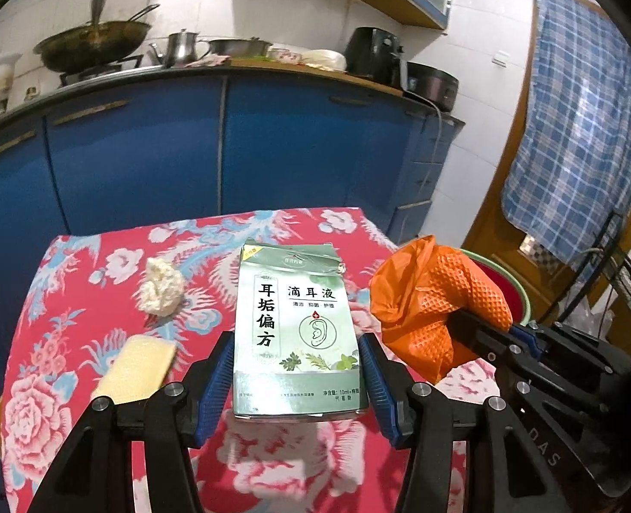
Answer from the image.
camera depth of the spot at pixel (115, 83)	11.7 inches
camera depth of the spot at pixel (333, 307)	5.0 inches
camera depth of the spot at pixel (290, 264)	5.5 inches
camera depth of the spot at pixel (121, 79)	11.8 inches
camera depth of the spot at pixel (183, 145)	18.7 inches
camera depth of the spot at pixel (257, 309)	4.5 inches
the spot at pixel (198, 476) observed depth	5.3 inches
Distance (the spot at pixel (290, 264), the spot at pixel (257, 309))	1.3 inches
